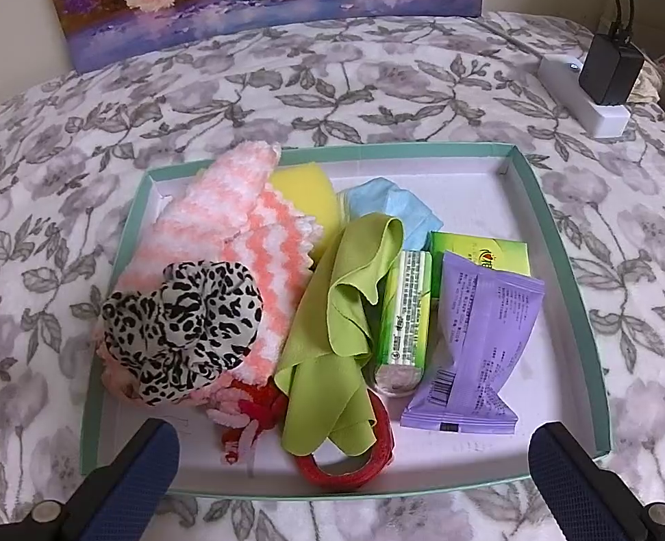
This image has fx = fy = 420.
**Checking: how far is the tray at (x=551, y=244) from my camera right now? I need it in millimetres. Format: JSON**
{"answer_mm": 250}

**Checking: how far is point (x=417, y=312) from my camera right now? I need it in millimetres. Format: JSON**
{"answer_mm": 199}

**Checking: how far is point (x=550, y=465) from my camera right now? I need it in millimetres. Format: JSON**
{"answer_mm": 85}

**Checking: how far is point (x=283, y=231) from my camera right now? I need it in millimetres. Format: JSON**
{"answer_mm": 219}

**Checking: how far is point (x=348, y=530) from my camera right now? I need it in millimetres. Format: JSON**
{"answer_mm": 188}

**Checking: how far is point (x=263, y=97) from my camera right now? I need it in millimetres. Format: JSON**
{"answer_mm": 395}

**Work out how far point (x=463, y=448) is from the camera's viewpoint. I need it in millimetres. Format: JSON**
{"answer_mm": 206}

